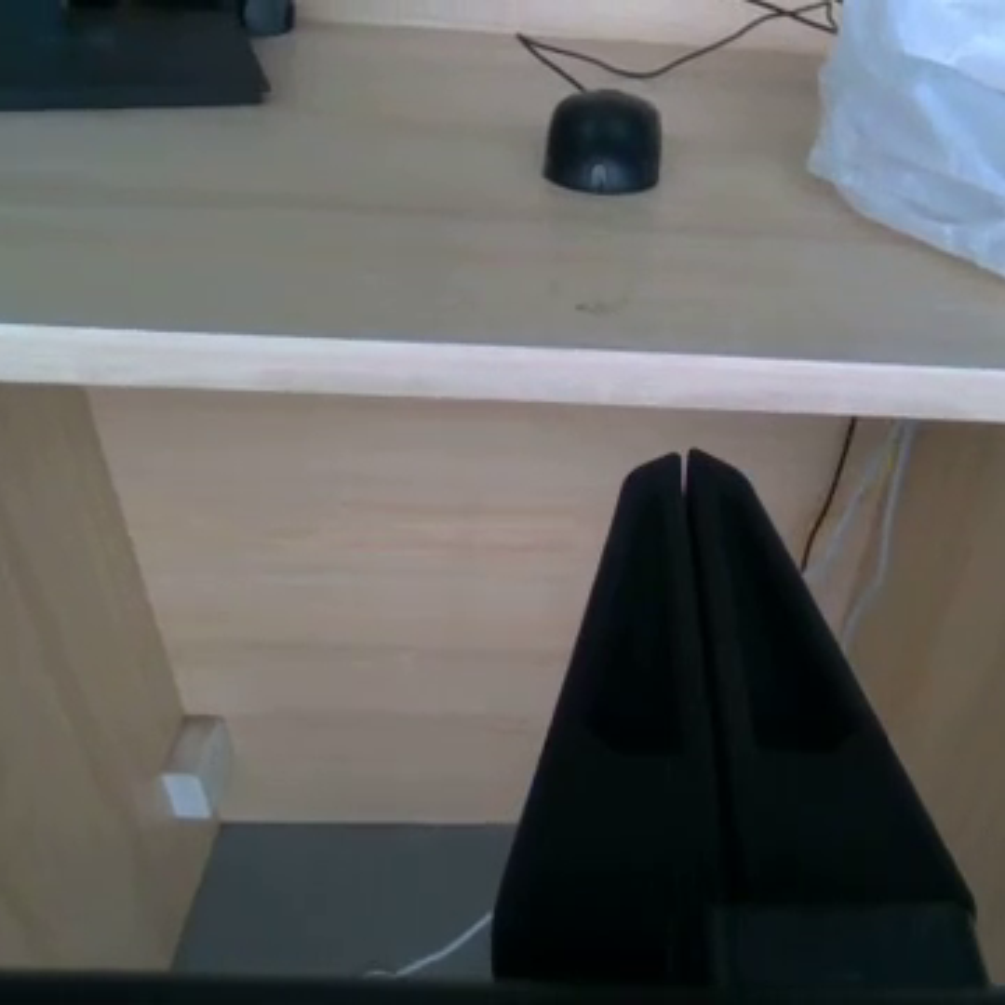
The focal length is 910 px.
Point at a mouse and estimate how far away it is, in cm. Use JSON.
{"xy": [604, 140], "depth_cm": 38.0}
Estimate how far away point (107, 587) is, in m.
0.861
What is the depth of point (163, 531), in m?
0.909
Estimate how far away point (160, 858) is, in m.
0.998
